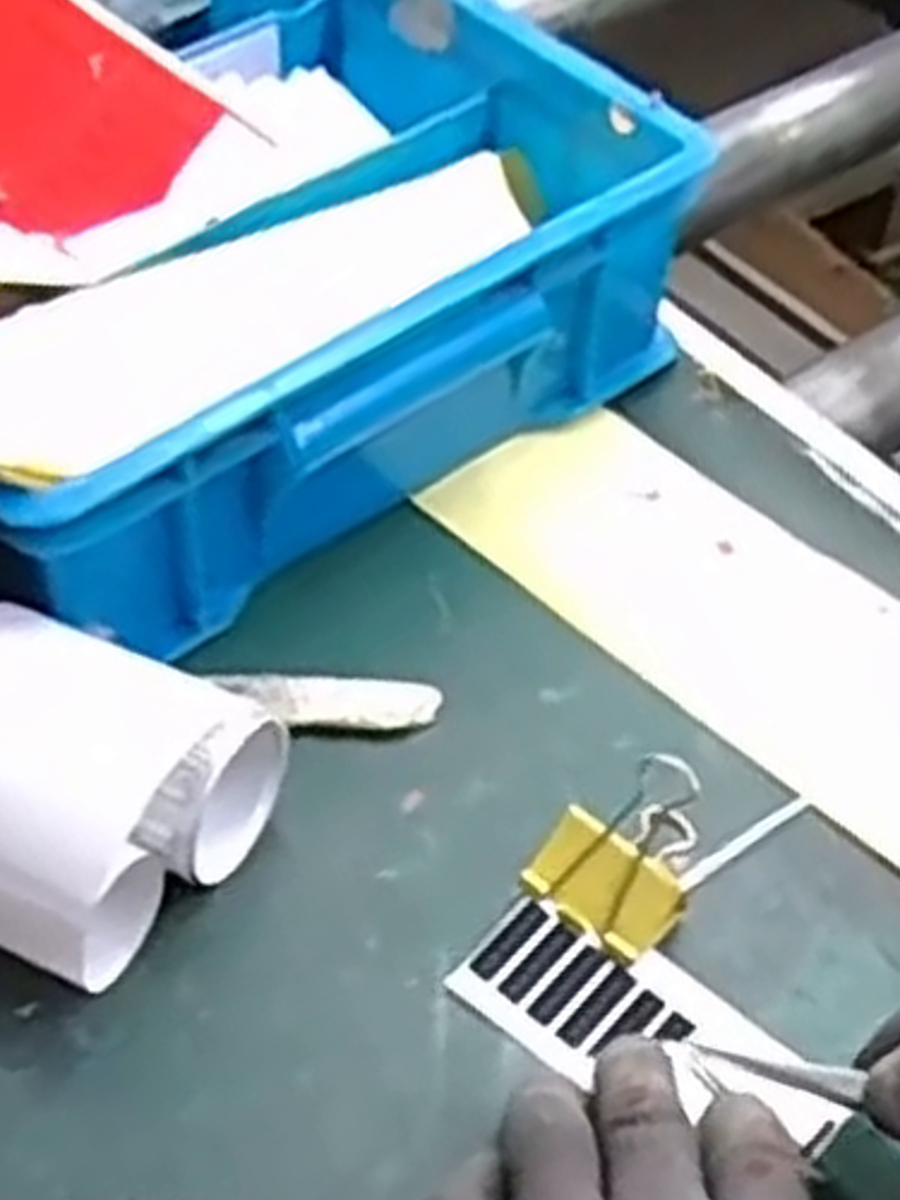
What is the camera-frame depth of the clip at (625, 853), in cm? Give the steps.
Edges: (690, 764), (577, 930)
Actual size across the view ~ 5.6 cm
Size in pixels = sqrt((690 - 577)**2 + (930 - 764)**2) = 201 px
Focal length ~ 1740 px
Depth = focal length * actual size / size in pixels = 1740 * 5.6 / 201 = 48.5 cm
